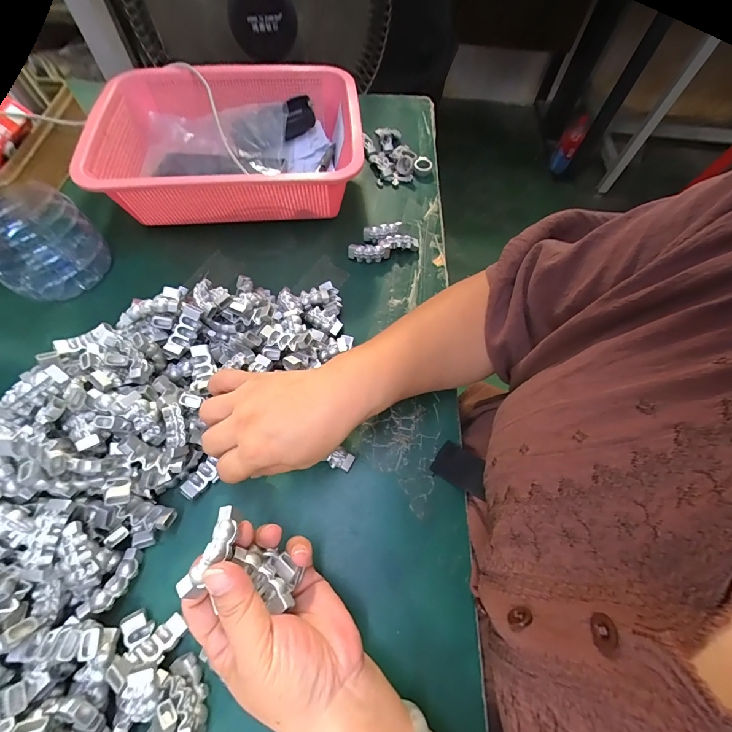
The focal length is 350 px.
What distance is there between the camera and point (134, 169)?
0.417m

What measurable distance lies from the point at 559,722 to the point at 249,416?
0.732ft

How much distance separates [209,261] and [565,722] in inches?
18.44

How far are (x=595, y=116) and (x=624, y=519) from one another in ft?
7.123

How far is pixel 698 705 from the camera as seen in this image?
117 mm

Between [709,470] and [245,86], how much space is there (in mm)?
603

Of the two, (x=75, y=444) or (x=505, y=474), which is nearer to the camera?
(x=505, y=474)

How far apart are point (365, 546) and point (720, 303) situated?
0.267 m

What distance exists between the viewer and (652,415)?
171 millimetres

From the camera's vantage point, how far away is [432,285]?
0.406 m

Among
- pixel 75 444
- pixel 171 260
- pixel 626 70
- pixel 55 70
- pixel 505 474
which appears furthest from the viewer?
pixel 626 70

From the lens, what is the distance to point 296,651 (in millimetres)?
184

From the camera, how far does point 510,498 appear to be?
0.218 m

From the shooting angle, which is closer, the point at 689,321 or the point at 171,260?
the point at 689,321

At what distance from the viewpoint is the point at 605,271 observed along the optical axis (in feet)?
0.744

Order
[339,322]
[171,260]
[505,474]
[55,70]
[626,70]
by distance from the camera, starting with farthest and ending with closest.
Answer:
[626,70], [55,70], [171,260], [339,322], [505,474]

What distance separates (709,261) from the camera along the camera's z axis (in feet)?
0.542

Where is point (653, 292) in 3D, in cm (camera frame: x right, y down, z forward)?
(14.9, -3.8, 18.2)

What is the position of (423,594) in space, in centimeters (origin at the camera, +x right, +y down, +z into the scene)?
(4.4, 17.3, 26.6)

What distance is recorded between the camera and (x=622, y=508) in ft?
0.560

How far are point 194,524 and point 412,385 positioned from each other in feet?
0.700

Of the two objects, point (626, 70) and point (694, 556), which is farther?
point (626, 70)

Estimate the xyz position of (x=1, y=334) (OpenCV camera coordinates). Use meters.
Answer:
(-0.384, -0.033, 0.369)
